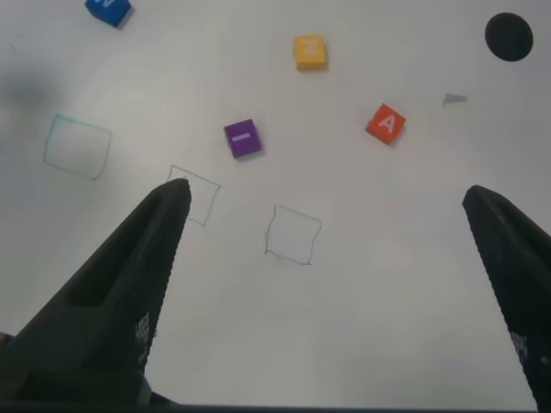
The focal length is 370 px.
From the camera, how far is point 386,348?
37.0cm

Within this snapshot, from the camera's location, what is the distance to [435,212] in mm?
387

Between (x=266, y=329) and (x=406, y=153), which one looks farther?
(x=406, y=153)

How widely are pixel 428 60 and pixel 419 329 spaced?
29.3 cm

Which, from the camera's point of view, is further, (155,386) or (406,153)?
(406,153)

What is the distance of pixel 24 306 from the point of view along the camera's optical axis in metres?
0.358

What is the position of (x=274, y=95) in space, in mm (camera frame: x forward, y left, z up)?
(392, 0, 116)

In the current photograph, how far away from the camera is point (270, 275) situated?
373 millimetres

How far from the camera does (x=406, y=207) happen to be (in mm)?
386

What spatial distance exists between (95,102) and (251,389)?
322 millimetres

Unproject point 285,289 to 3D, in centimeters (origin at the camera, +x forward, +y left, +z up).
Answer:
(37.2, -1.0, -8.3)

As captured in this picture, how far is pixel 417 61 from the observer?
1.325 feet

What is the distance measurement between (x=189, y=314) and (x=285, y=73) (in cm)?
26.4

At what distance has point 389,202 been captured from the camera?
0.386 meters

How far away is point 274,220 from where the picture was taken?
1.241 feet

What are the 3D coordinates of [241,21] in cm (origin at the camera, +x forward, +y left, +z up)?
(39.8, 3.5, 19.7)

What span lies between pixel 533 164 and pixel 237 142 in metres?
0.327

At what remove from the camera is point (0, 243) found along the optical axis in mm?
363

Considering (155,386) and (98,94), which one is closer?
(155,386)

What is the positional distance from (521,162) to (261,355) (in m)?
0.350

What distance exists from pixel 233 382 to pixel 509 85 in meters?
0.436
